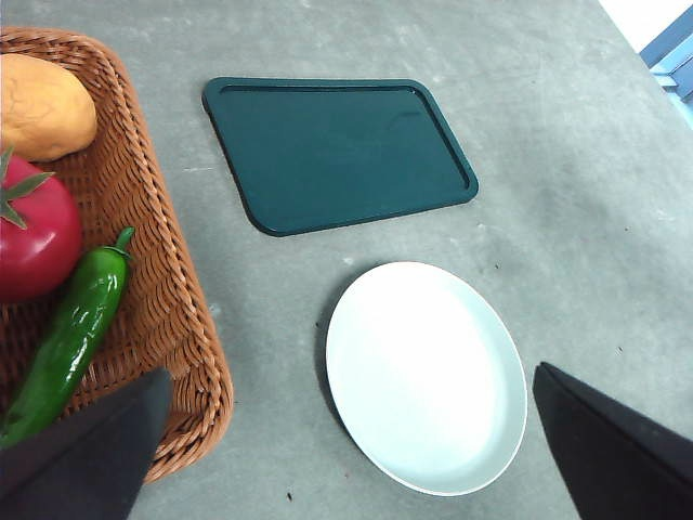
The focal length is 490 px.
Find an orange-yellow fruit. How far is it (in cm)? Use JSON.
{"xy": [49, 111], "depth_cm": 30.0}
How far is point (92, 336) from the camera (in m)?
0.284
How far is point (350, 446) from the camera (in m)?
0.357
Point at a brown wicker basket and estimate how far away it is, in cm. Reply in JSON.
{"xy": [162, 327], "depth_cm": 30.2}
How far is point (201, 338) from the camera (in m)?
0.283
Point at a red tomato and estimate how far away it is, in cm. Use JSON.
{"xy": [39, 255], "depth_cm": 26.1}
